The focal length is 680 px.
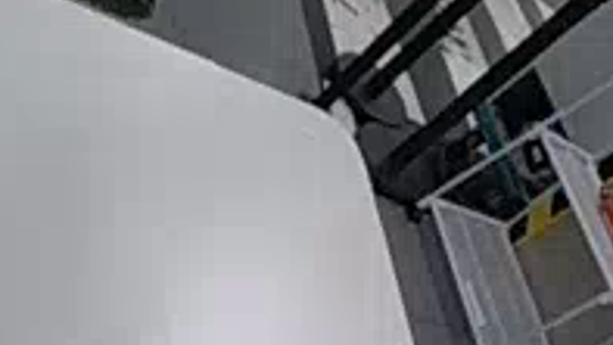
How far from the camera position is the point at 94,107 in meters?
0.37

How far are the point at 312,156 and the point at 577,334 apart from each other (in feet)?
5.64

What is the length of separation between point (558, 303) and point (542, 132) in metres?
0.58

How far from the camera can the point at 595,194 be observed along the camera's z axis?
1.81 metres

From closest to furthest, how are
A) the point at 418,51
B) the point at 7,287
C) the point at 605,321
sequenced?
the point at 7,287 < the point at 605,321 < the point at 418,51

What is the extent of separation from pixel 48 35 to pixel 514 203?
2.12 meters

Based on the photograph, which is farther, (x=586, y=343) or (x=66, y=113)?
(x=586, y=343)

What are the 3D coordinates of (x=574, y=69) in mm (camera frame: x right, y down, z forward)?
(930, -360, 2235)

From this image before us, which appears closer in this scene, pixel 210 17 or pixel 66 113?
pixel 66 113

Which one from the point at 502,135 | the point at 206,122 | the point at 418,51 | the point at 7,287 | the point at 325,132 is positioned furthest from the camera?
the point at 502,135

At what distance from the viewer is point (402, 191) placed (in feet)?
6.71

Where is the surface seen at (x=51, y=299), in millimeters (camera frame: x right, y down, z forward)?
(-103, 53, 299)

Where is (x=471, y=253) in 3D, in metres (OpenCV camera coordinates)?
(0.510, 0.249, 2.019)

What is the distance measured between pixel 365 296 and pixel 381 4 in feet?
8.25

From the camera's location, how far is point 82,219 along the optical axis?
329mm

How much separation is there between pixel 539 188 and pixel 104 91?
2076 mm

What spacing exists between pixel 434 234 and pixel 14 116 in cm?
182.3

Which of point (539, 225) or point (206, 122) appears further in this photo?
point (539, 225)

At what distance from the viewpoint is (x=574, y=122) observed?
2148mm

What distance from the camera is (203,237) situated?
367 mm

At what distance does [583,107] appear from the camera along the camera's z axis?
2.14 meters

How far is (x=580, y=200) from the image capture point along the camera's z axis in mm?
1699

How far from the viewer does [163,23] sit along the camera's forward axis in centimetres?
183.8
